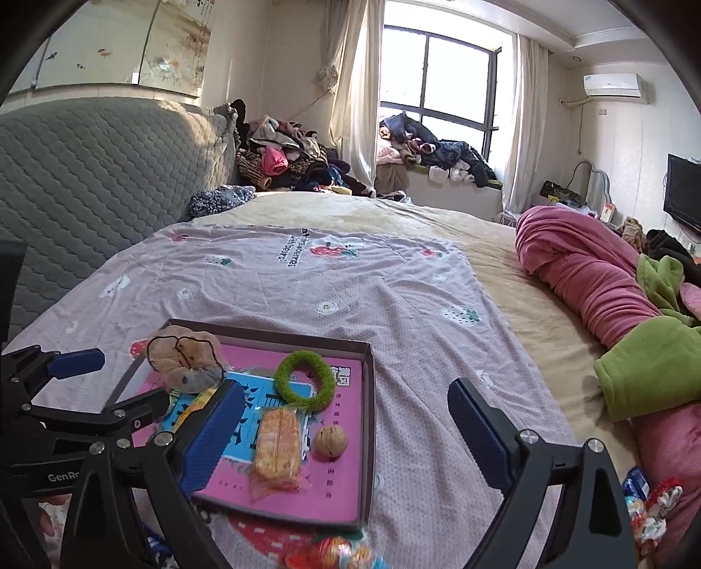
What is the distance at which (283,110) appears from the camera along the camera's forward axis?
198.1 cm

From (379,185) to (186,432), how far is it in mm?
2593

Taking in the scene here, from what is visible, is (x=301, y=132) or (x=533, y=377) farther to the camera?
(x=301, y=132)

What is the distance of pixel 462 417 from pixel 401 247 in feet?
2.243

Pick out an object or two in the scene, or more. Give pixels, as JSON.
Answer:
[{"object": "green hair ring", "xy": [304, 379]}]

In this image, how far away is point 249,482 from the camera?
0.203 meters

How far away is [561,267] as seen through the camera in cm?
54.9

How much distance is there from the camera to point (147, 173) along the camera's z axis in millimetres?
713

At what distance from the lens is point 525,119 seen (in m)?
1.751

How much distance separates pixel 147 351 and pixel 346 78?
102.48 inches

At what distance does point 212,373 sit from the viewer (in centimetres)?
28.4

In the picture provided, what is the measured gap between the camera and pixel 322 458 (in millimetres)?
235

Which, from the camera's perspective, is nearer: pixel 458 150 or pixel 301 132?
pixel 301 132

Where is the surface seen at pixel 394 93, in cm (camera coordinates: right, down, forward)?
(55.8, -255.4, 244.7)

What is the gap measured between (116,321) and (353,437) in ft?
1.493

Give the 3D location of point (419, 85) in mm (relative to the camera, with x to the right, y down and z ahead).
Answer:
(866, -2675, 2355)

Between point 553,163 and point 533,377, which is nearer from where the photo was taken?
point 533,377

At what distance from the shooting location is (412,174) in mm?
2387
